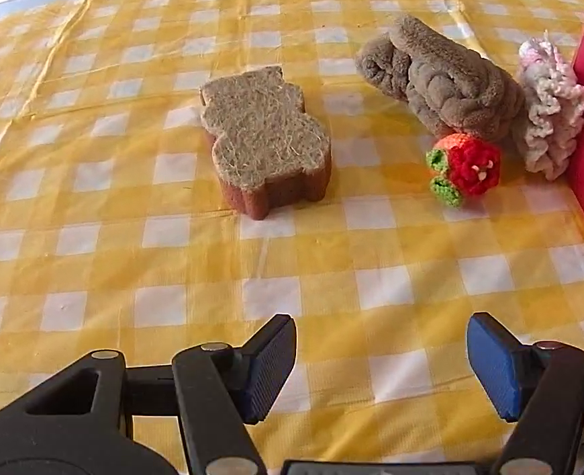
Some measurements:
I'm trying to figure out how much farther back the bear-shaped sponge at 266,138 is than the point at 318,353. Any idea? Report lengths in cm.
5.8 centimetres behind.
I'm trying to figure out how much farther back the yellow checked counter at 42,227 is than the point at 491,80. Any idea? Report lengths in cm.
5.2 centimetres behind.
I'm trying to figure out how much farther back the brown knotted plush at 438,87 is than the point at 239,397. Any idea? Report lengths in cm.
19.7 centimetres behind.
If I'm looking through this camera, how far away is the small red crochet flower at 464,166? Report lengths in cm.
I'd say 28.9 centimetres.
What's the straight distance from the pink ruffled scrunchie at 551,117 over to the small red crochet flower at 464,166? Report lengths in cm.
Close to 7.7 centimetres.
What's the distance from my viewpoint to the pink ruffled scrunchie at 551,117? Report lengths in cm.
About 29.5 centimetres from the camera.
